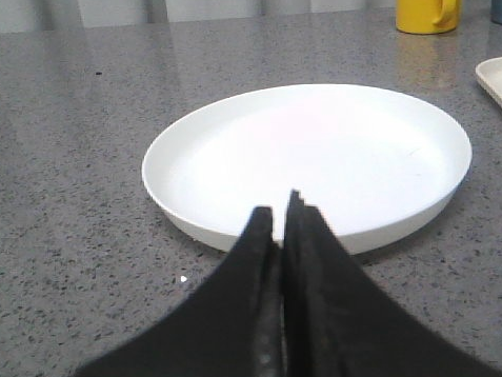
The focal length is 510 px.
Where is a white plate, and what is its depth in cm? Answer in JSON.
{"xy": [375, 156], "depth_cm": 31.8}
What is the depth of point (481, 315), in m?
0.197
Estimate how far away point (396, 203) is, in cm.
26.8
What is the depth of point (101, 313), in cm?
21.5
